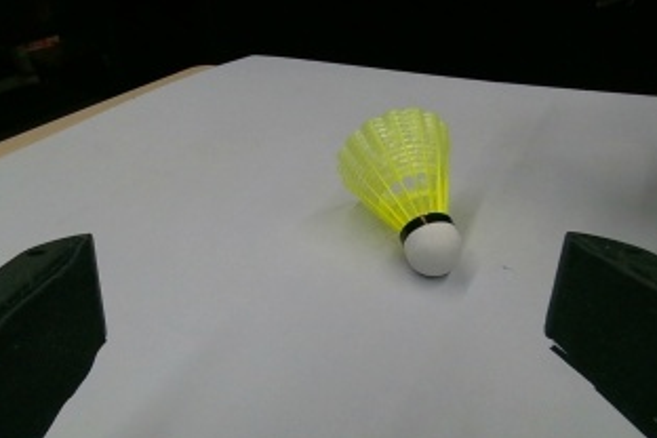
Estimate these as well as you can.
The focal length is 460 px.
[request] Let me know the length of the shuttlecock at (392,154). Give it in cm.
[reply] Approximately 7.5 cm
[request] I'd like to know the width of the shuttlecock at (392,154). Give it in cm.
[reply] Approximately 4.6 cm
